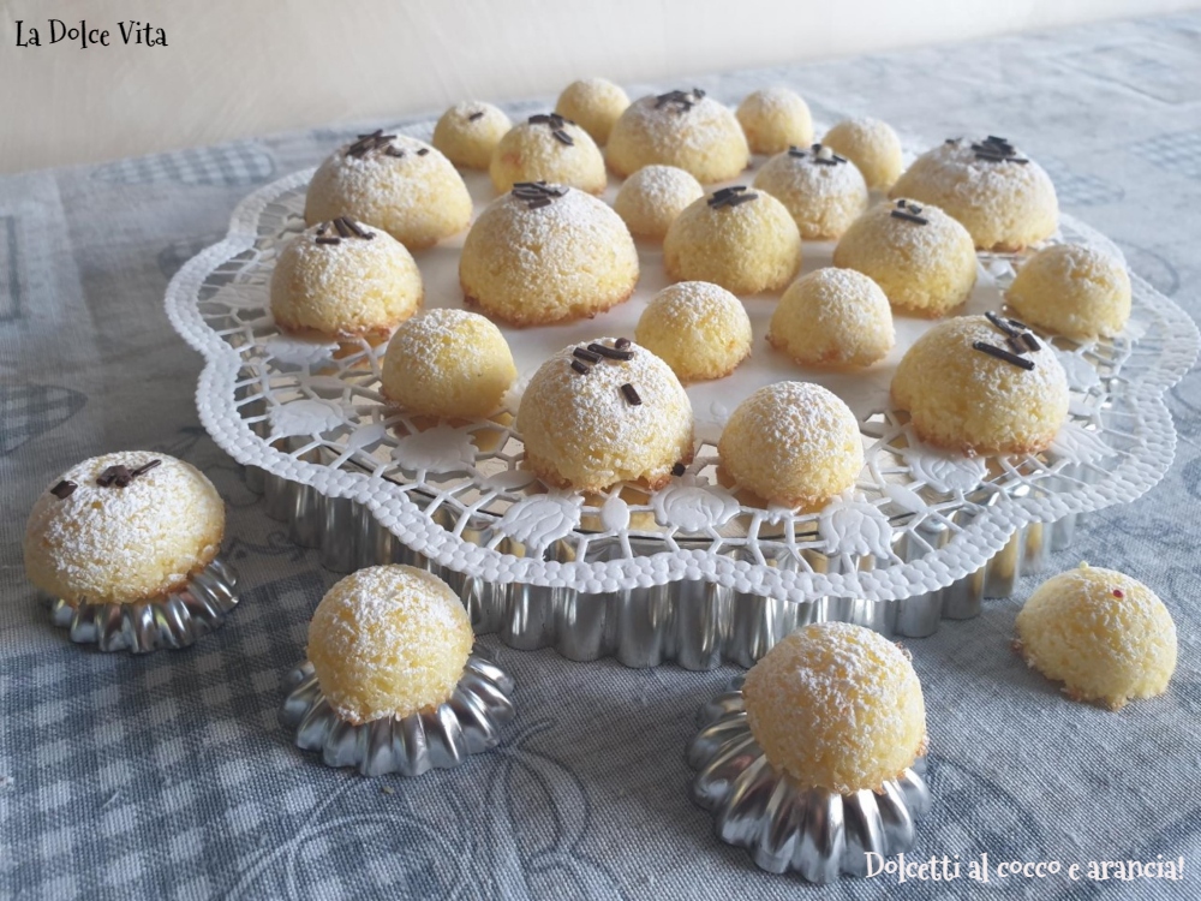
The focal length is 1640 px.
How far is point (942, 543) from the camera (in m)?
0.403
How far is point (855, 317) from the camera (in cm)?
45.6
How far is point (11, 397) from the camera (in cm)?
50.8
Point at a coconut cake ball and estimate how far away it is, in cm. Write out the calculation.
Pixel: (123, 530)
Opposite edges: (27, 554), (223, 503)
Apparent span = √((223 - 27)² + (554 - 503)²) = 203 px
True span ≈ 5.0 cm
Depth = focal length × true span / apparent span = 1640 × 5.0 / 203 = 40.4 cm
